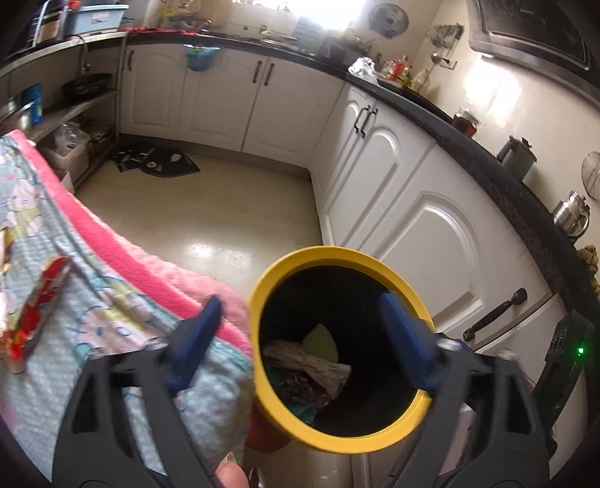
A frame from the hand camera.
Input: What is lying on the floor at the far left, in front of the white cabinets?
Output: A dark patterned mat
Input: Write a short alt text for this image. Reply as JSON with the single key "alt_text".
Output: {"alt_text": "Wrist view of a kitchen with white cabinets and a dark countertop, a yellow-rimmed bin with some rubbish in it, and a cartoon-print cloth on the left."}
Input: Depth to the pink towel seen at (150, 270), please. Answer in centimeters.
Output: approx. 16.5 centimeters
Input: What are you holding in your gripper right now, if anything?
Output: Nothing
